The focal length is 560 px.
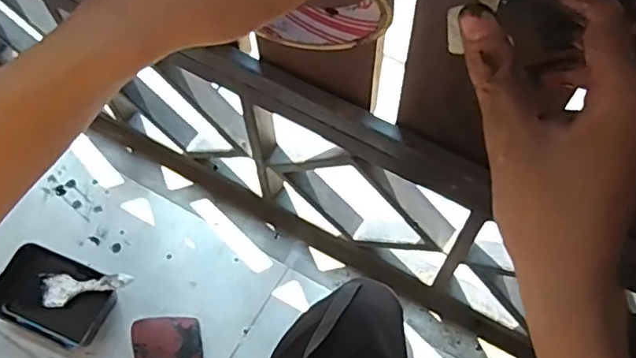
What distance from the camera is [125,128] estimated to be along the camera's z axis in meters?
1.04

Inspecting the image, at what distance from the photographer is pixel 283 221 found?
0.96 m

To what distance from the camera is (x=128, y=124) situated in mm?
1032

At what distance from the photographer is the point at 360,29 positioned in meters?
0.33

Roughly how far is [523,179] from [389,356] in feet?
1.57

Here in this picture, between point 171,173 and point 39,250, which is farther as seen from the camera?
point 171,173

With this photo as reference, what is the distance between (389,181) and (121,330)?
501 mm

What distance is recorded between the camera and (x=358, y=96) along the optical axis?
56.9 centimetres

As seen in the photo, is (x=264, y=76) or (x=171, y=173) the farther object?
(x=171, y=173)

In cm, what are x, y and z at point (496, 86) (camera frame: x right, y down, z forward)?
(7.4, -3.9, 23.1)

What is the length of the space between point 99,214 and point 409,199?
0.57 metres

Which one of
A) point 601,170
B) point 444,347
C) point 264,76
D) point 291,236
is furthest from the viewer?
point 291,236

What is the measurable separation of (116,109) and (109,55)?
81.8 centimetres

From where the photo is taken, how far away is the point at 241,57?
2.053 ft

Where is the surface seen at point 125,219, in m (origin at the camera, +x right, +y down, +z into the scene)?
(-0.327, 0.069, 0.988)

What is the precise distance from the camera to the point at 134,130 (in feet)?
3.39

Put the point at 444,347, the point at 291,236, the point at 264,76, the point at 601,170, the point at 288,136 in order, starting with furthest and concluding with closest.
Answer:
the point at 288,136 → the point at 291,236 → the point at 444,347 → the point at 264,76 → the point at 601,170

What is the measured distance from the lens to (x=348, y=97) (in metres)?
0.58

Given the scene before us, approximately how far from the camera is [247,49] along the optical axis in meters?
0.66

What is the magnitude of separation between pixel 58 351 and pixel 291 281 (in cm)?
36.2

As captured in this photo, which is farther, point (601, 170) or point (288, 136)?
point (288, 136)

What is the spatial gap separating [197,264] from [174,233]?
0.225 feet

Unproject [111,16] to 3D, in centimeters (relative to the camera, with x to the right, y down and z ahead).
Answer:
(-8.3, -6.6, 23.3)
